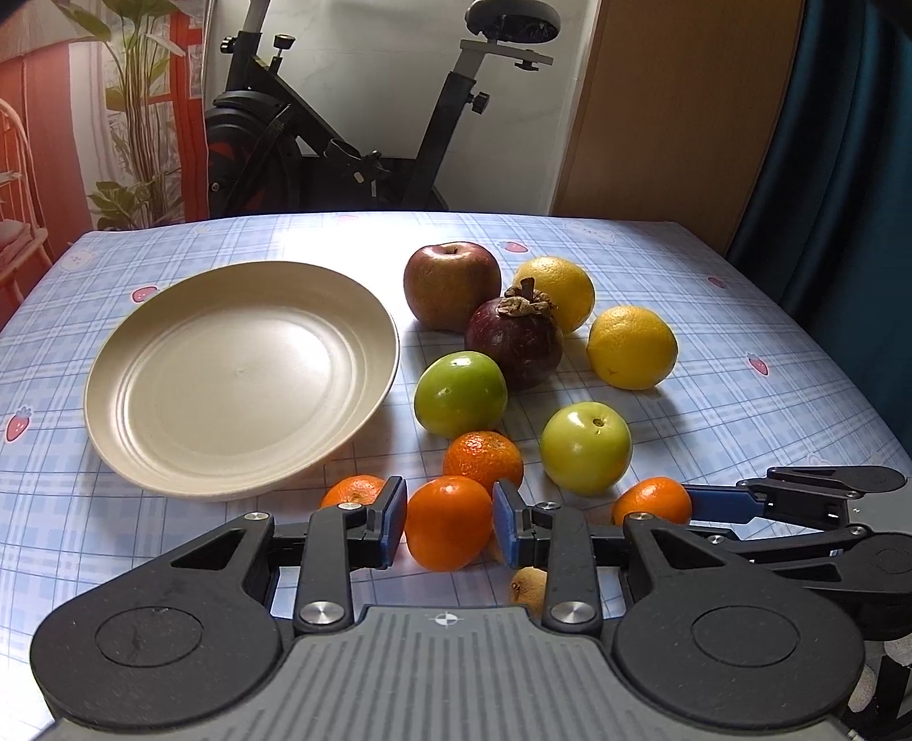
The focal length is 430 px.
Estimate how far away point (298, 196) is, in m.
1.017
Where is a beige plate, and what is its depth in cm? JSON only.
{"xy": [245, 371], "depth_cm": 23.9}
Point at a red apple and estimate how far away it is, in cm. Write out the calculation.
Pixel: (448, 279)
Opposite edges: (403, 286), (500, 286)
Size in pixels = 500 - 403 = 97 px
True size: about 6.3 cm
Depth = focal length * true size / size in pixels = 430 * 6.3 / 97 = 27.9 cm
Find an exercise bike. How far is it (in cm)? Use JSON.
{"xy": [257, 122], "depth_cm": 85.5}
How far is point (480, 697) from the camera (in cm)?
4.3
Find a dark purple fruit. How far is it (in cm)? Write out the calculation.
Pixel: (514, 330)
Opposite edges: (488, 301), (551, 373)
Size in pixels = sqrt((551 - 488)^2 + (373 - 301)^2) = 96 px
True size: about 5.4 cm
Depth = focal length * true size / size in pixels = 430 * 5.4 / 96 = 24.2 cm
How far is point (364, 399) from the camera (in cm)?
22.8
